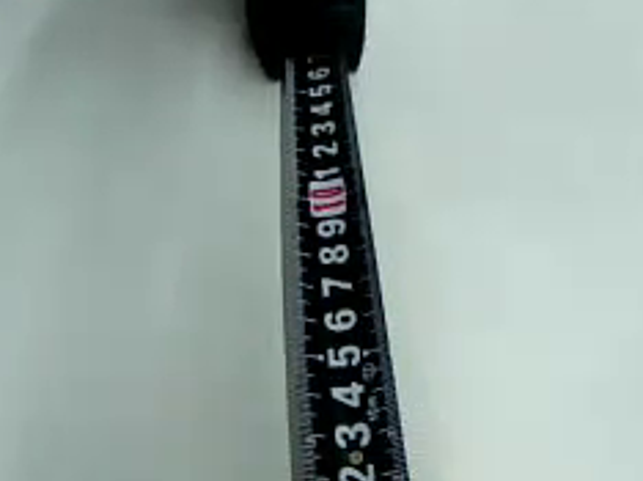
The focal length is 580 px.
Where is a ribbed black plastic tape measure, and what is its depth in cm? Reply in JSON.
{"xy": [350, 465], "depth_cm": 12.2}
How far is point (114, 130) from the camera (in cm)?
21.1
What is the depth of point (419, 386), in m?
0.147
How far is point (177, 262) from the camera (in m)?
0.174
